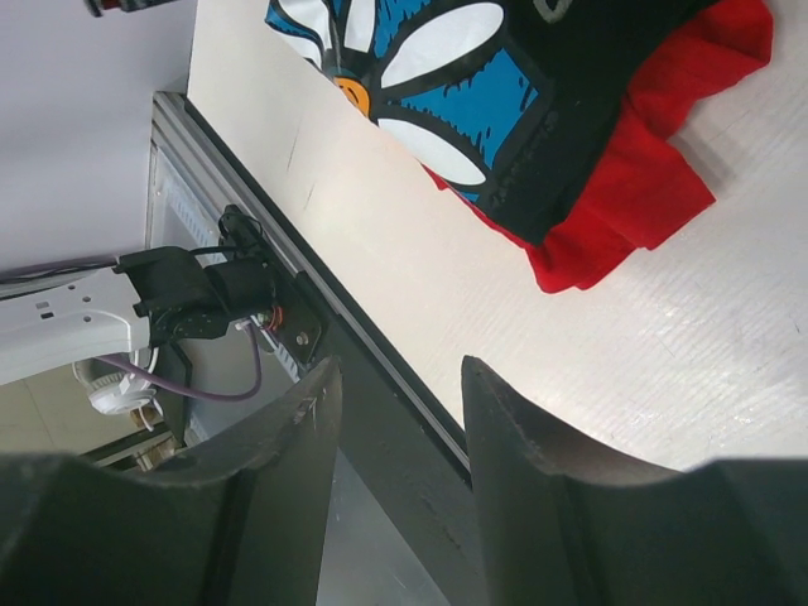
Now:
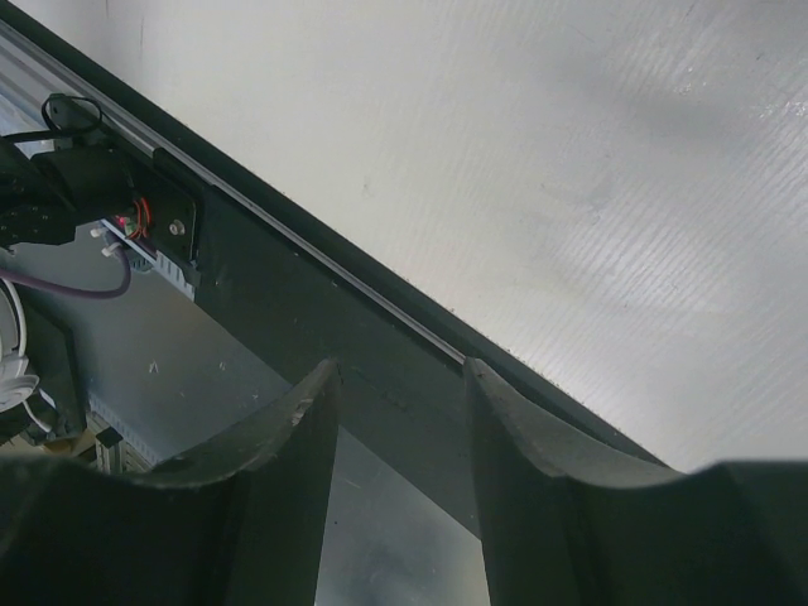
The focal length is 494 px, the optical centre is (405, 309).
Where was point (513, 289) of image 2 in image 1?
hidden
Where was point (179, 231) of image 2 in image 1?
[303, 342]
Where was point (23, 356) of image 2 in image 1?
[150, 375]
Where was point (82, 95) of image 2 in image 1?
[252, 213]
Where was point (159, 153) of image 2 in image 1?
[301, 276]
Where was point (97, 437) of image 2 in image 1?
hidden
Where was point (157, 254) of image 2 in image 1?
[279, 344]
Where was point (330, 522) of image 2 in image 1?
[372, 602]
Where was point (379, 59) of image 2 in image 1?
[497, 294]
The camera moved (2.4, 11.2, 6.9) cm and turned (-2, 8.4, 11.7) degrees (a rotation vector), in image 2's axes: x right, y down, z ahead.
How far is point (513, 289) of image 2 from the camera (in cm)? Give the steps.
Match in image 1: hidden, so can't triangulate
Depth by eye ≈ 29.7 cm
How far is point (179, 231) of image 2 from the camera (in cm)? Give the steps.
Match in image 1: (303, 342)
Lens distortion: small
With the camera's turn undone = (303, 342) rotated by (2, -8.4, -11.7) degrees = (233, 354)
Parallax in y = 354 - 231 = 123 px
Pixels from centre = 354 - 309 = 45 px
Depth = (focal length × move down - pixels from centre × move ahead) / parallax = (494 × 11.2 - 45 × 6.9) / 123 = (5532.8 - 310.5) / 123 = 5222.3 / 123 = 42.5 cm
